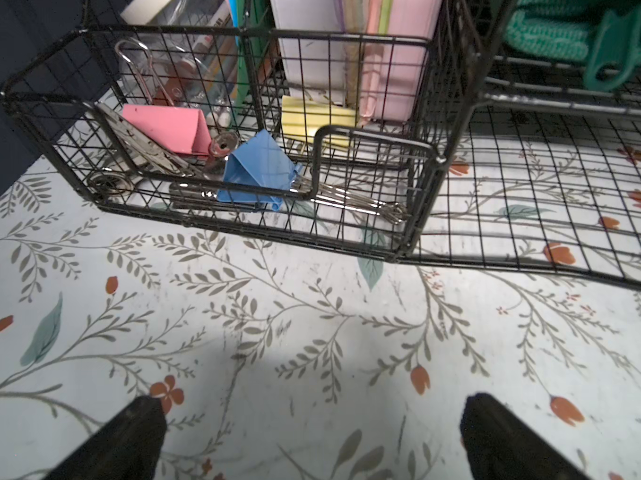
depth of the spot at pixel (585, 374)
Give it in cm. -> About 14.1 cm.
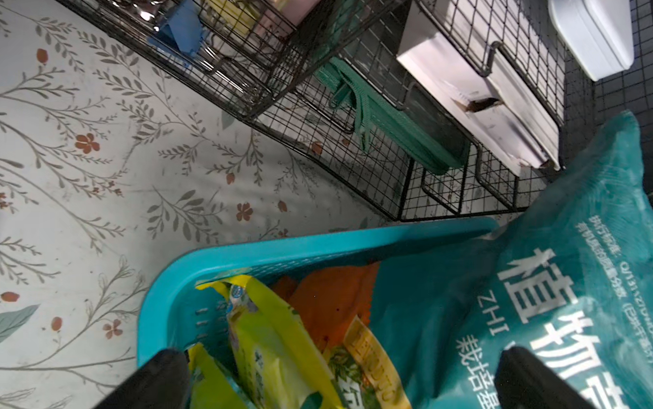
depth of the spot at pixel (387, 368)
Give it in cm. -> About 19.7 cm.
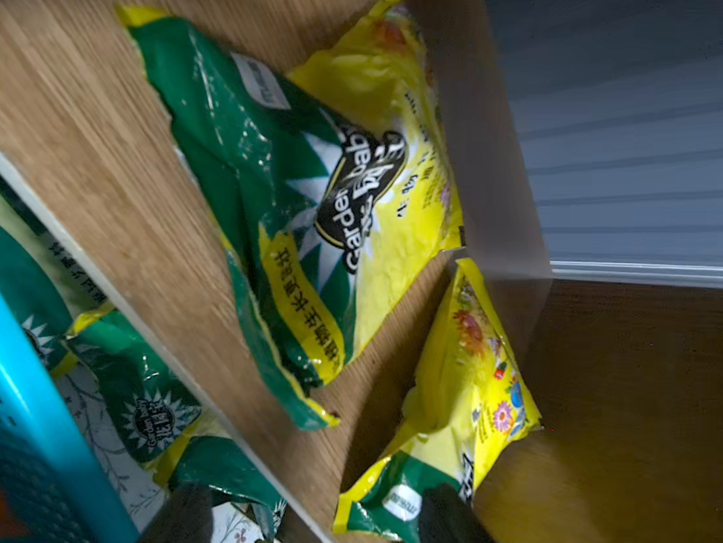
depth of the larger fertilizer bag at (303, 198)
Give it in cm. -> About 13.8 cm.
